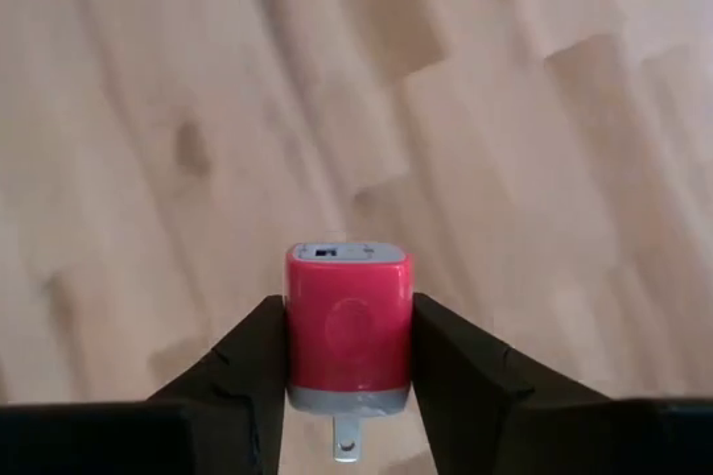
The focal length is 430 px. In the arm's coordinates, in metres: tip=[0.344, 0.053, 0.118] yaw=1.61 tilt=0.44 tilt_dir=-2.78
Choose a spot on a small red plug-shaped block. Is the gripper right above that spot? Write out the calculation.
Small red plug-shaped block: at (350, 321)
Going straight down, the gripper lands at: (356, 312)
Offset right in the image ≈ -0.001 m
Offset up in the image ≈ 0.000 m
Image right, in the arm's axes = (cos(yaw), sin(yaw)) = (cos(1.61), sin(1.61)) = (-0.039, 0.999)
Image up, in the arm's axes = (-sin(yaw), cos(yaw)) = (-0.999, -0.039)
Move = offset right × image right + offset up × image up = -0.001 × (-0.039, 0.999) + 0.000 × (-0.999, -0.039) = (0.000, -0.001) m
New position = tip + move = (0.344, 0.053) + (0.000, -0.001) = (0.344, 0.052) m
Length of the move = √(0.000² + (-0.001)²) = 0.001 m
Lined up (within 0.02 m)? 0.001 < 0.02, so yes
